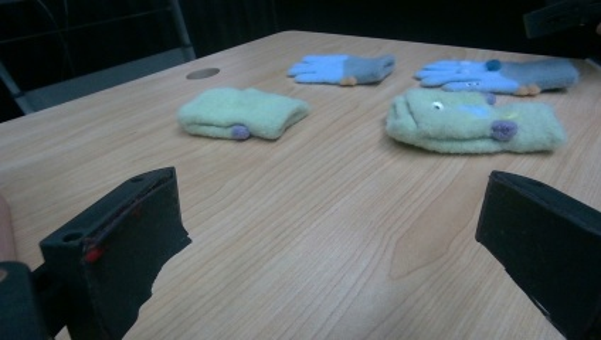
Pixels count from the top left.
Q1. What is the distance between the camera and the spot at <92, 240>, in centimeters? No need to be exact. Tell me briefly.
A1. The camera sees the spot at <92, 240> at a depth of 6 centimeters.

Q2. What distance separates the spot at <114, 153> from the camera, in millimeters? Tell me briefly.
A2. From the viewpoint of this photo, the spot at <114, 153> is 279 millimeters away.

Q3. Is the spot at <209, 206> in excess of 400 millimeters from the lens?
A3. No.

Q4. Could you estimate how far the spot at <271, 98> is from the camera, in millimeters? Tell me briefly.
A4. Seen from the camera, the spot at <271, 98> lies at a depth of 290 millimeters.

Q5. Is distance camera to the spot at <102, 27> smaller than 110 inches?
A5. Yes.

